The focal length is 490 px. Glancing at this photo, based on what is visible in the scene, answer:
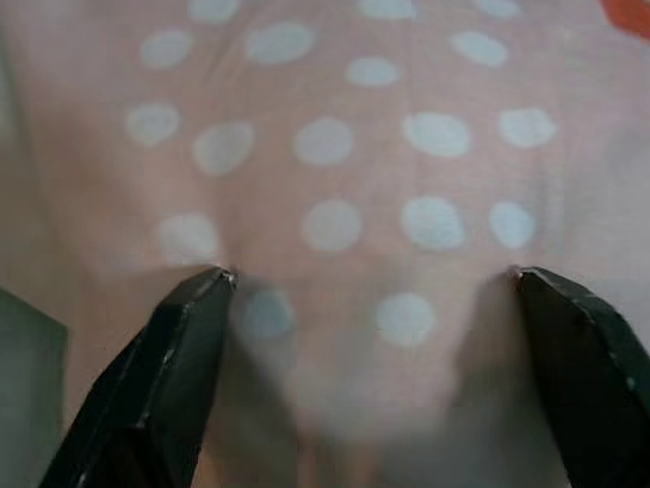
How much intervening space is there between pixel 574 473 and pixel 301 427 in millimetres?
48

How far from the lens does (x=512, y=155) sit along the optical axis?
111 millimetres

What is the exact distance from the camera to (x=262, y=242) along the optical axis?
0.340ft

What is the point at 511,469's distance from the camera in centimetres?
9.2

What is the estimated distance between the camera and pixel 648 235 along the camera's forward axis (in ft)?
0.371

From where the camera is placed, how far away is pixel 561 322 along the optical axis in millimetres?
87

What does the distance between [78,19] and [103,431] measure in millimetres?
109

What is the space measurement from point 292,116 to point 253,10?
37mm

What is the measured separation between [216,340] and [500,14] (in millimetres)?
112

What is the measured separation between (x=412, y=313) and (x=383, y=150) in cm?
3.5

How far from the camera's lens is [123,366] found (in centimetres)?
7.4

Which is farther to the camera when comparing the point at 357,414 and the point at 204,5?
the point at 204,5

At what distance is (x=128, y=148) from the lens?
11.3 cm

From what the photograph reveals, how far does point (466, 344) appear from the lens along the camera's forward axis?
9.7 centimetres

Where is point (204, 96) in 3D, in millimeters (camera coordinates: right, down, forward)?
(-28, -35, 115)

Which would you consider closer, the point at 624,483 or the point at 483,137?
the point at 624,483

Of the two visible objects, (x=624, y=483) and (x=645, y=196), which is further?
(x=645, y=196)

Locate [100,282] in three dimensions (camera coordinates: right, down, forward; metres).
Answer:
(-0.049, 0.008, 0.108)

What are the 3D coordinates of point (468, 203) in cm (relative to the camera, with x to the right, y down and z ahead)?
(3.1, -0.9, 10.5)

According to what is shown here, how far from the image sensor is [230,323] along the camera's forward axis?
0.332 feet

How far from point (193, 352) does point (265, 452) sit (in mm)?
27
